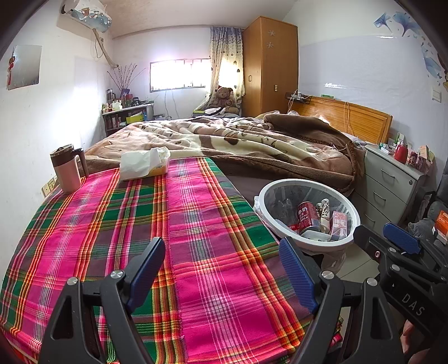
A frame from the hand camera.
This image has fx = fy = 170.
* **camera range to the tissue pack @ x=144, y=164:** 0.414 m
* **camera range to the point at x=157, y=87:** 2.206 m
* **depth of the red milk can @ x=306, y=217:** 0.354 m
